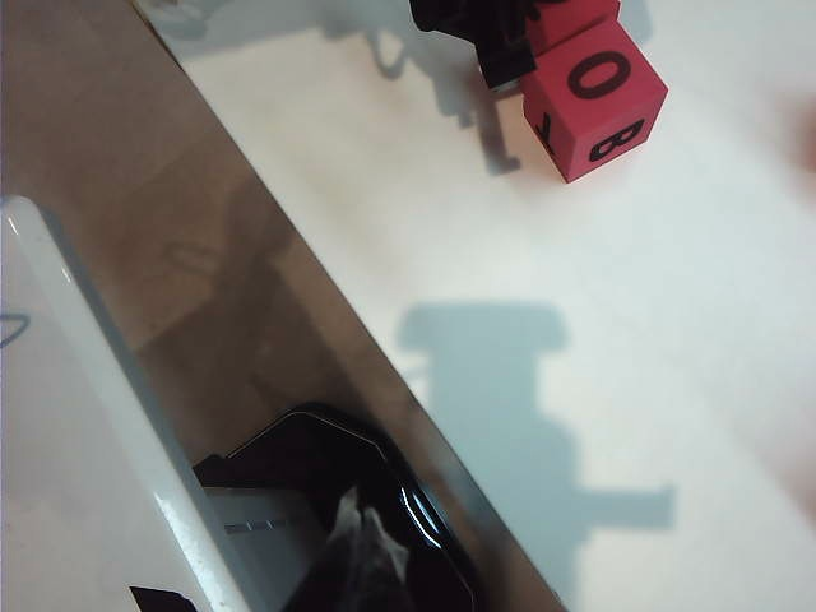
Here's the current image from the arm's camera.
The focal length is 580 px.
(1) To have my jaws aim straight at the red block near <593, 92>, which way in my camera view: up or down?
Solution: up
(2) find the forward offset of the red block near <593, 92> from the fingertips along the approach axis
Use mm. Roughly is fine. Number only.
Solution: 239
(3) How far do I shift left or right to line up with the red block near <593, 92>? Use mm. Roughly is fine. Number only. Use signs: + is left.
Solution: -92
